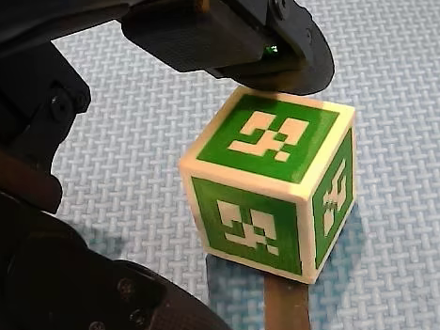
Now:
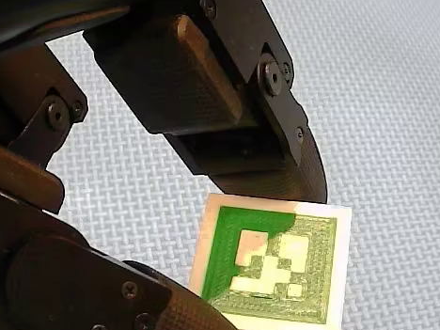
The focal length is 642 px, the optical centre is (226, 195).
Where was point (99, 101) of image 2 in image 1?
[430, 25]
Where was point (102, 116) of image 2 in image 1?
[439, 40]
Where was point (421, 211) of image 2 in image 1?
out of view
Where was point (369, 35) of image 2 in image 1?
out of view
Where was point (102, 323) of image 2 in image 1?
on the gripper
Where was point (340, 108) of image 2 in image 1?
out of view
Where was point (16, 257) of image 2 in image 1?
on the gripper
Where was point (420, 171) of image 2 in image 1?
out of view
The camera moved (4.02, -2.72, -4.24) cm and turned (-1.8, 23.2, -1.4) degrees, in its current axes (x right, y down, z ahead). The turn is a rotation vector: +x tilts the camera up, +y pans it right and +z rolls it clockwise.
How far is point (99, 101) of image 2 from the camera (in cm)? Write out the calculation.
Match in image 1: (430, 25)
Lens distortion: too large to triangulate
Estimated depth ≈ 26.3 cm
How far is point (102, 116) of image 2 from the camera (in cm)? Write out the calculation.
Match in image 1: (439, 40)
Lens distortion: too large to triangulate
Estimated depth ≈ 25.8 cm
